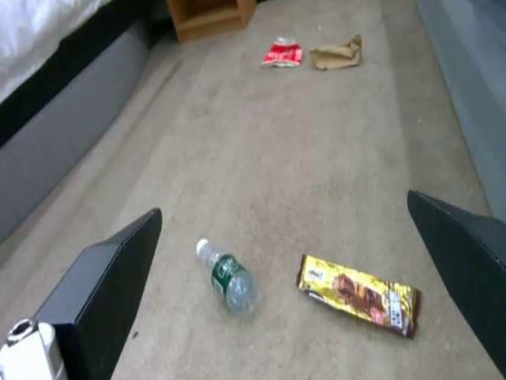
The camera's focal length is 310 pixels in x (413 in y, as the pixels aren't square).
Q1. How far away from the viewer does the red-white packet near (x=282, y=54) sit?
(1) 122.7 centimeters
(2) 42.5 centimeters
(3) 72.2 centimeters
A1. 1

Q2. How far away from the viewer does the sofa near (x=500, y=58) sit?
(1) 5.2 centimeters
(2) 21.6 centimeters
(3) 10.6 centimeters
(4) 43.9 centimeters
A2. 4

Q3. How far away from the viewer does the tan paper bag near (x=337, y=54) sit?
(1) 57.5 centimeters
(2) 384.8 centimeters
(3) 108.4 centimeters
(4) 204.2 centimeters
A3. 3

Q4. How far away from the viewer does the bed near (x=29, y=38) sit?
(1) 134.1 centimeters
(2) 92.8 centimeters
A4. 2

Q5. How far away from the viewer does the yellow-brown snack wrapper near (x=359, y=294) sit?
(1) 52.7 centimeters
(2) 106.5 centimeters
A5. 1

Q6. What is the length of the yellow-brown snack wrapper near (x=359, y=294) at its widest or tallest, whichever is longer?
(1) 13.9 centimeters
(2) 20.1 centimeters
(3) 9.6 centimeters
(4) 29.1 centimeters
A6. 2

